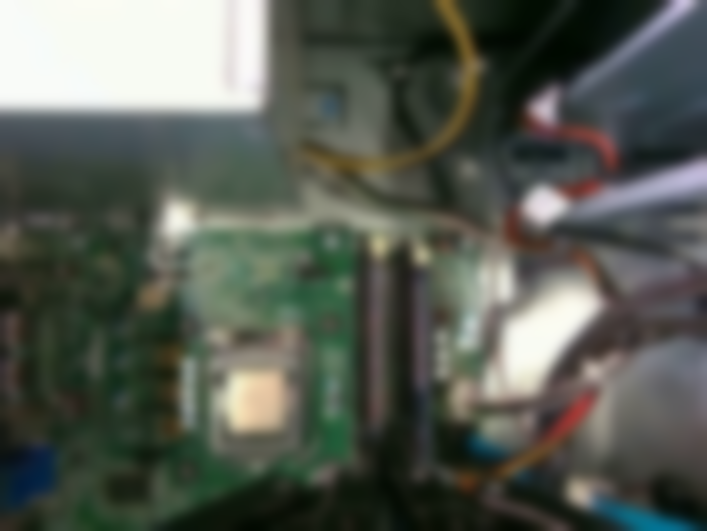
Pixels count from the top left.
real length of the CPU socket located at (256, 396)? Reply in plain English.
About 6.6 cm.
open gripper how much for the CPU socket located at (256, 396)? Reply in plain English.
4.5 cm or so.
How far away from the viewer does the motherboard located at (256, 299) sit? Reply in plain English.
23.0 cm or so.
